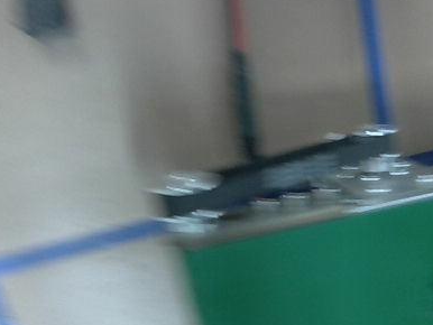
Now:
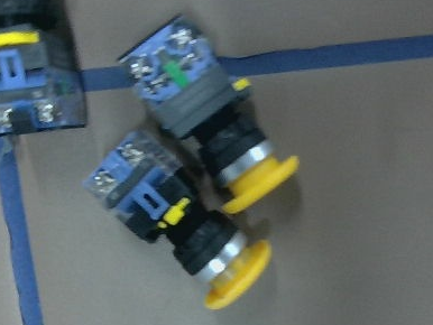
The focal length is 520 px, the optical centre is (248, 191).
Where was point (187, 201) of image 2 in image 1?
out of view
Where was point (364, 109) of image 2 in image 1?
out of view
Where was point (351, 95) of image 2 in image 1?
out of view
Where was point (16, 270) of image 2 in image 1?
out of view
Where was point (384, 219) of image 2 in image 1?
out of view
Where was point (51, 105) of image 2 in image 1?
out of view
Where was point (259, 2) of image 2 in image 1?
out of view
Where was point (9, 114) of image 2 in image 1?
out of view
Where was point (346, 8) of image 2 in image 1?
out of view
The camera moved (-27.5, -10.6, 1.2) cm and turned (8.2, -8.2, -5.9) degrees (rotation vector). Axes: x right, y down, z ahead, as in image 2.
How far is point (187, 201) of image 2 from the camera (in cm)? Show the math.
Match in image 1: out of view, so can't triangulate
Depth ≈ 20.6 cm
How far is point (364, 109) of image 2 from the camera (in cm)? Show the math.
Match in image 1: out of view, so can't triangulate
Depth ≈ 23.8 cm
